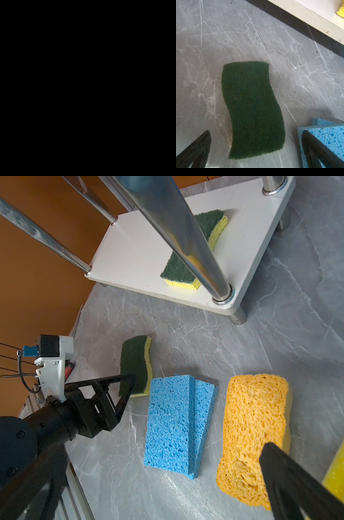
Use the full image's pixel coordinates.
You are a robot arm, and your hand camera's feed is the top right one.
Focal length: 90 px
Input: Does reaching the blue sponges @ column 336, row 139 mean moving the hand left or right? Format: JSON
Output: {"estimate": "right"}
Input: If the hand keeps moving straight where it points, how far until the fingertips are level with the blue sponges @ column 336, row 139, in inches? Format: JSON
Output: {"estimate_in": 0.6}
